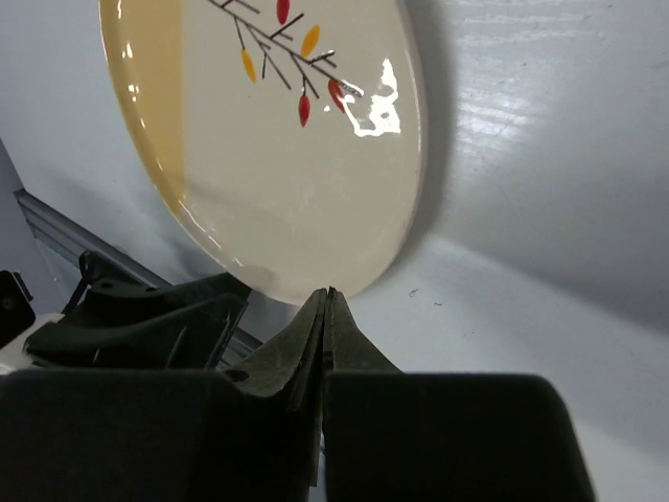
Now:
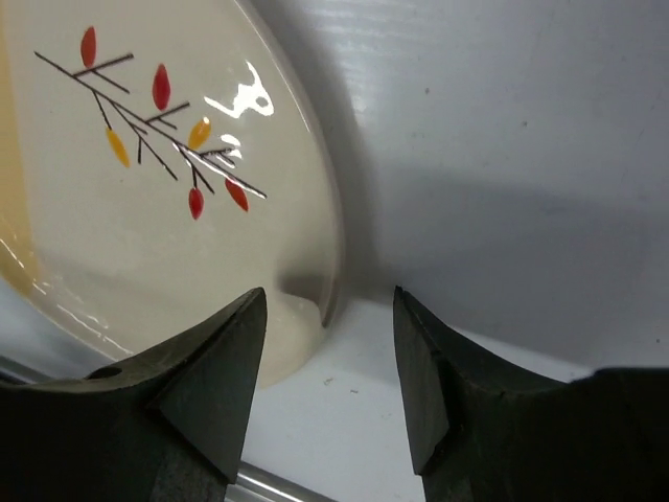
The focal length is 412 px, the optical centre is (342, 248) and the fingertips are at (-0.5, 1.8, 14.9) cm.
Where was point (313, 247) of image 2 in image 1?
[401, 142]
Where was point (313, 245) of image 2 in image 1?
[401, 140]
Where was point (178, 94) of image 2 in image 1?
[295, 7]
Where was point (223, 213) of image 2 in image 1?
[324, 117]
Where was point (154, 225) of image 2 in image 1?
[269, 133]
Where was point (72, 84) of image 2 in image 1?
[220, 13]
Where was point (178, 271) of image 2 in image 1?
[285, 179]
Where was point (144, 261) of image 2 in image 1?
[260, 170]
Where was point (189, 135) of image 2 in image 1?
[302, 44]
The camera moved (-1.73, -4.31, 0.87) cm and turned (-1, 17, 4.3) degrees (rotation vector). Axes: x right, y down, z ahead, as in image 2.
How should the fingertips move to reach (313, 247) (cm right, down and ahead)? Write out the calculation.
Match in image 1: (401, 142)
Lens distortion: small
Without the rotation = (401, 142) rotated by (1, -17, -4.3) degrees = (269, 134)
Shift in y = 134 - 247 = -113 px
Pixels from centre = 134 - 248 = -114 px
Depth = (focal length * move down - pixels from centre * move ahead) / shift = (412 * (-4.31) - (-114) * 0.87) / (-113) = (-1775.72 - (-99.18)) / (-113) = -1676.54 / (-113) = 14.8 cm
Right of the camera = (x - centre x) * depth / focal length = (313 - 342) * 14.8 / 412 = -1.0 cm
Down from the camera = (y - centre y) * depth / focal length = (247 - 248) * 14.8 / 412 = 0.0 cm
From the fingertips = (right, down, depth) - fingertips = (-1.0, 0.0, 14.8) - (-0.5, 1.8, 14.9) = (-0.5, -1.8, -0.1) cm
Between the fingers? maybe
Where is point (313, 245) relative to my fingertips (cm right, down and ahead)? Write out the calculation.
Match in image 1: (401, 140)
Lens distortion: small
Without the rotation = (401, 140) rotated by (1, -17, -4.3) degrees = (269, 132)
Shift in y = 132 - 245 = -113 px
Pixels from centre = 132 - 248 = -116 px
Depth = (focal length * move down - pixels from centre * move ahead) / shift = (412 * (-4.31) - (-116) * 0.87) / (-113) = (-1775.72 - (-100.92)) / (-113) = -1674.8 / (-113) = 14.8 cm
Right of the camera = (x - centre x) * depth / focal length = (313 - 342) * 14.8 / 412 = -1.0 cm
Down from the camera = (y - centre y) * depth / focal length = (245 - 248) * 14.8 / 412 = -0.1 cm
From the fingertips = (right, down, depth) - fingertips = (-1.0, -0.1, 14.8) - (-0.5, 1.8, 14.9) = (-0.5, -1.9, -0.1) cm
Between the fingers? maybe
